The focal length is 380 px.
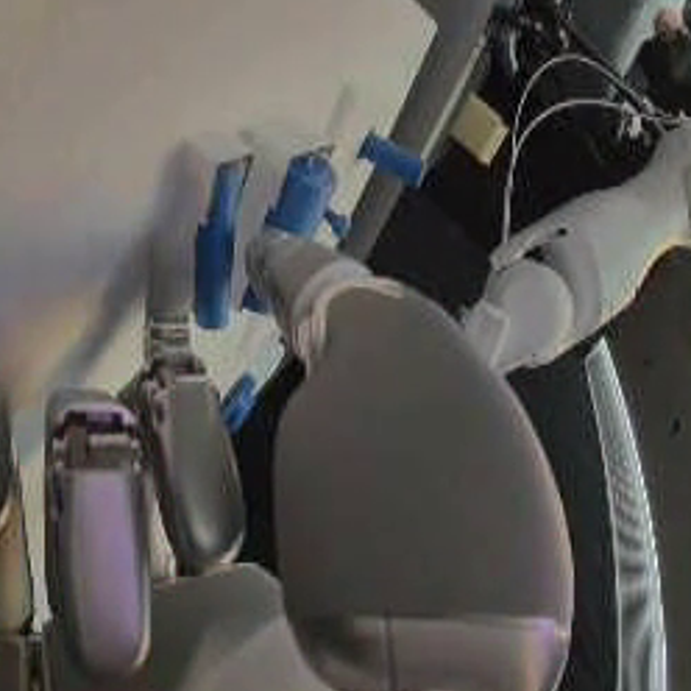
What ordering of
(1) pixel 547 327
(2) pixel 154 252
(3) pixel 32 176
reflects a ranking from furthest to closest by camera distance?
(1) pixel 547 327 > (2) pixel 154 252 > (3) pixel 32 176

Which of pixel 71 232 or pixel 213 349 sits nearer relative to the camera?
pixel 71 232

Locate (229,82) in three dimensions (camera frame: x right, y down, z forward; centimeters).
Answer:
(-3.2, -6.6, 10.2)

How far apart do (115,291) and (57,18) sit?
0.075m

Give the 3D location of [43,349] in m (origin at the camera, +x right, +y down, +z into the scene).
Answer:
(-0.087, 0.001, 0.085)

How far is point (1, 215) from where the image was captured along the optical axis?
0.053 meters

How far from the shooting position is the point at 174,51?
76 mm

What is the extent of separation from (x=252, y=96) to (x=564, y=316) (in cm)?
35.1

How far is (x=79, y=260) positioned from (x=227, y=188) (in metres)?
0.048

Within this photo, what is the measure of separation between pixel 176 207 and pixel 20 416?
77 mm

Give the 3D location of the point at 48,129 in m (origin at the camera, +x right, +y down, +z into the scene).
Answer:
(-0.058, -0.037, 0.055)

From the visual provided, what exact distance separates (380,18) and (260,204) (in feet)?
0.381

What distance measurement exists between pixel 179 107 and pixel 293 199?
0.054 m

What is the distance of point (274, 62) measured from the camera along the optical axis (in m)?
0.117

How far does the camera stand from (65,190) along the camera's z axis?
0.067 meters

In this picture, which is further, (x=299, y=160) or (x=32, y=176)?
(x=299, y=160)

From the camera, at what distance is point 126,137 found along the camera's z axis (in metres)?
0.077

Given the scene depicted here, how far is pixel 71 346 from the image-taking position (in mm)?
97

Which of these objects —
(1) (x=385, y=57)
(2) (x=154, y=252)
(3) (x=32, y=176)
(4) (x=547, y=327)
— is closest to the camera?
(3) (x=32, y=176)

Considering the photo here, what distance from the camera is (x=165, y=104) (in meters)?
0.083

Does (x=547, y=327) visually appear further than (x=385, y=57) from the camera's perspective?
Yes

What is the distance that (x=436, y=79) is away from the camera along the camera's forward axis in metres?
0.401

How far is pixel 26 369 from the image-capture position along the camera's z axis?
0.081 meters
